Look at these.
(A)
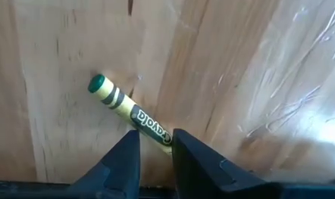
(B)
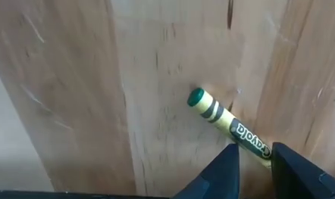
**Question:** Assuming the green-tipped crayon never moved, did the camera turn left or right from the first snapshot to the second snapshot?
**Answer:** left

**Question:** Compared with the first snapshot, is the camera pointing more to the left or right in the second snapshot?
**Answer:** left

